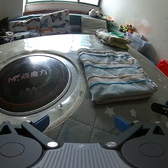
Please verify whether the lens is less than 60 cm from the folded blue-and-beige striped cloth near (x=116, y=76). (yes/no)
yes

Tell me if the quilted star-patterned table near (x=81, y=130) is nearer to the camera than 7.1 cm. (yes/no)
no

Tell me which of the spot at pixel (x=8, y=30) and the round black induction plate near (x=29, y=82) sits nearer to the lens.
round black induction plate near (x=29, y=82)

